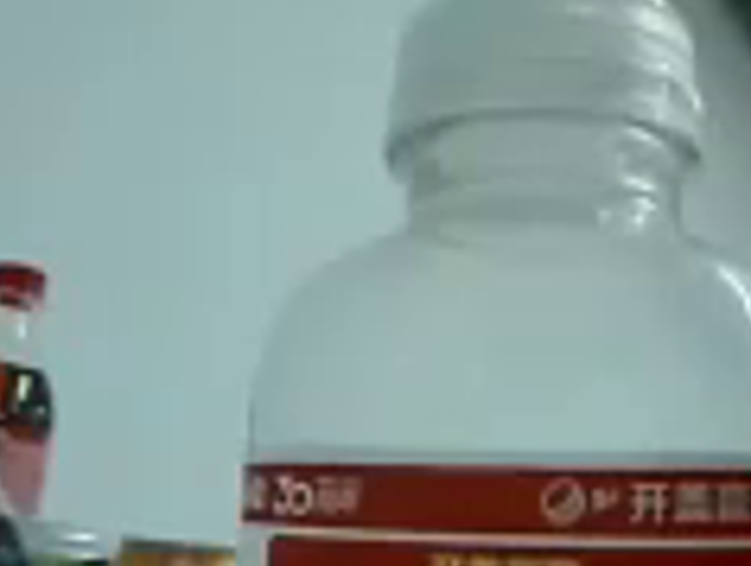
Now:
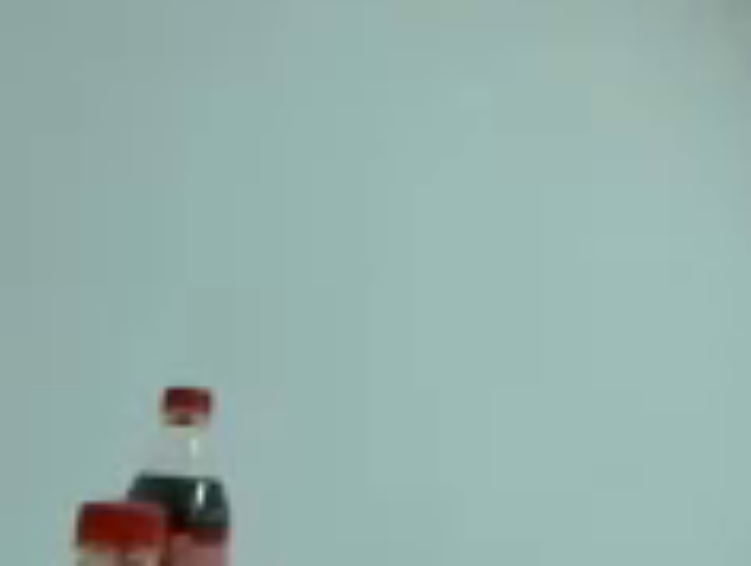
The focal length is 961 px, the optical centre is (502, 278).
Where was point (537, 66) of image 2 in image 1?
[402, 14]
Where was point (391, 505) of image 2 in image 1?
[209, 446]
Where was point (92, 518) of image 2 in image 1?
out of view
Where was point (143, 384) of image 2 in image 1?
out of view
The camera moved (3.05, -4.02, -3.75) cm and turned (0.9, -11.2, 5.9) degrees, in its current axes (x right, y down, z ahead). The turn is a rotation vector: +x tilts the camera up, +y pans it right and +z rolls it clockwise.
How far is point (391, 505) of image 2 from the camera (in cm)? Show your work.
Match in image 1: (209, 446)
Lens distortion: too large to triangulate
Depth by eye ≈ 101.7 cm
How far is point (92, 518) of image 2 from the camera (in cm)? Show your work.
Match in image 1: out of view, so can't triangulate
Depth by eye ≈ 29.9 cm
